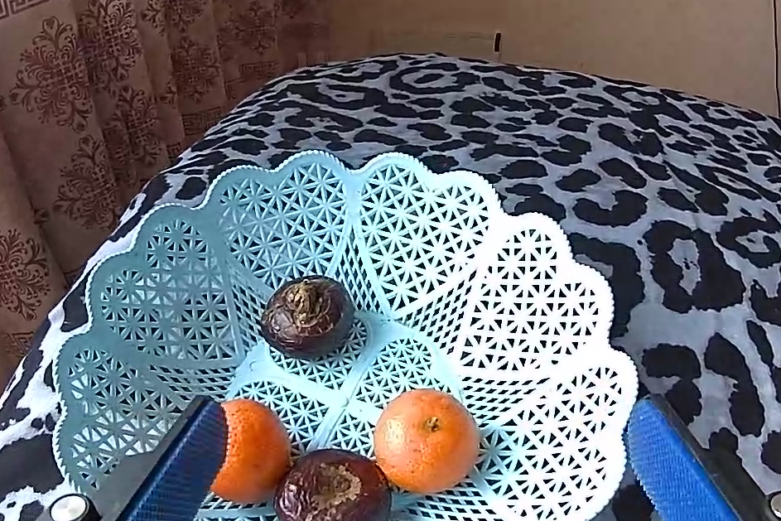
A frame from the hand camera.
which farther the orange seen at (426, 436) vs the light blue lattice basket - The light blue lattice basket
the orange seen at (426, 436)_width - 3.7 centimetres
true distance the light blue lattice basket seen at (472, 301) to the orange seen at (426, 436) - 8.4 centimetres
